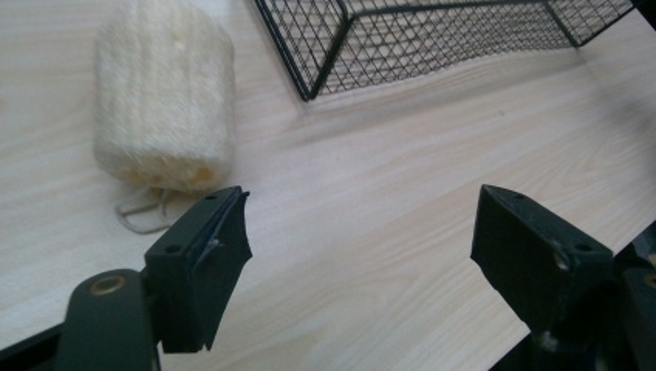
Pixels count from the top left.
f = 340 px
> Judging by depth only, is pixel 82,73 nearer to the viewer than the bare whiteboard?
The camera can't see the bare whiteboard from here.
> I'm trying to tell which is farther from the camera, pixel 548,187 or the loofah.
Between pixel 548,187 and the loofah, the object deeper in the scene is pixel 548,187.
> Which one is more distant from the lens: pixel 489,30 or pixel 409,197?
In terms of distance to the camera, between pixel 489,30 and pixel 409,197 the larger belongs to pixel 489,30.
